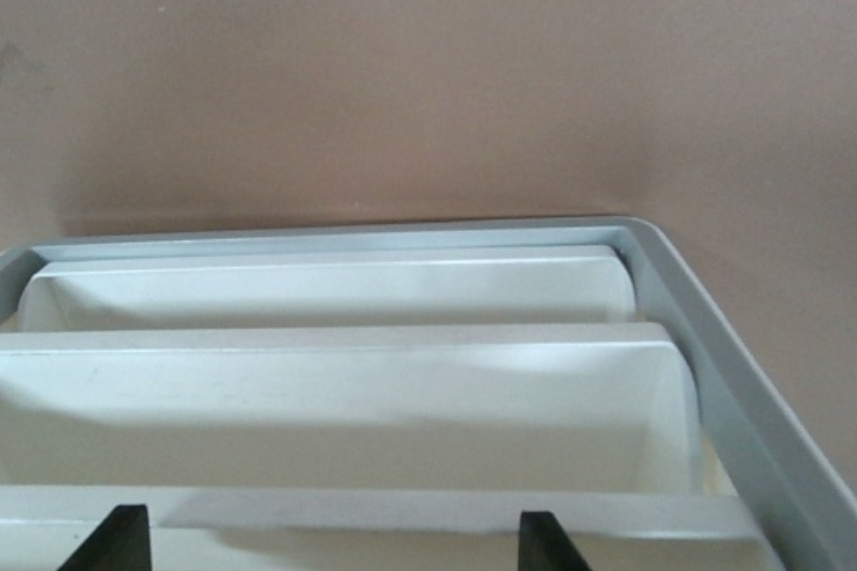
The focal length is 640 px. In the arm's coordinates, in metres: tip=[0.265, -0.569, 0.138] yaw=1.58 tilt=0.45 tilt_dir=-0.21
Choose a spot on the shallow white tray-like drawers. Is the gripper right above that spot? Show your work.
Shallow white tray-like drawers: pixel (323, 395)
Where the gripper would land: (336, 542)
Offset right in the image ~ -0.014 m
Offset up in the image ~ 0.001 m
Image right, in the arm's axes = (cos(yaw), sin(yaw)) = (cos(1.58), sin(1.58)) = (-0.009, 1.000)
Image up, in the arm's axes = (-sin(yaw), cos(yaw)) = (-1.000, -0.009)
Move = offset right * image right + offset up * image up = -0.014 * (-0.009, 1.000) + 0.001 * (-1.000, -0.009) = (-0.001, -0.014) m
New position = tip + move = (0.265, -0.569) + (-0.001, -0.014) = (0.264, -0.583) m
Length of the move = sqrt((-0.001)**2 + (-0.014)**2) = 0.014 m
Lined up (within 0.02 m)? 0.014 < 0.02, so yes
